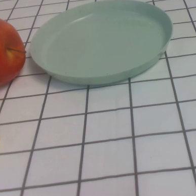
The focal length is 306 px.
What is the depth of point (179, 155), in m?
0.285
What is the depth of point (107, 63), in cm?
39.3
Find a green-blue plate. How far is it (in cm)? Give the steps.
Location: (101, 40)
Edge pixels: (30, 53), (172, 33)
Apparent size = sqrt((172 - 30)^2 + (53 - 33)^2) = 143 px
True size ≈ 18.5 cm
Depth = focal length * true size / apparent size = 306 * 18.5 / 143 = 39.6 cm
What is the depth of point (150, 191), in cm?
26.2
